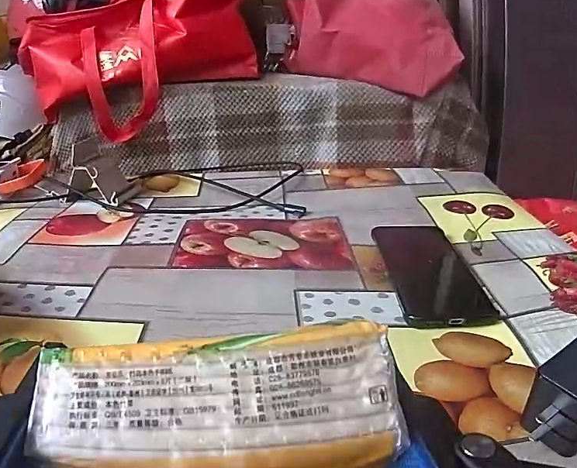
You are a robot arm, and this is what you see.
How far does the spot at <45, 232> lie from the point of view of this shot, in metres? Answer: 0.461 m.
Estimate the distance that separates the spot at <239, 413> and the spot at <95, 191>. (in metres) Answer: 0.564 m.
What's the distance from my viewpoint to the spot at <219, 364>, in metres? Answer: 0.090 m.
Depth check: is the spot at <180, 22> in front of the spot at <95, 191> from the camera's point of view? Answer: No.
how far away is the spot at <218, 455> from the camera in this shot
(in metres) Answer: 0.077 m.
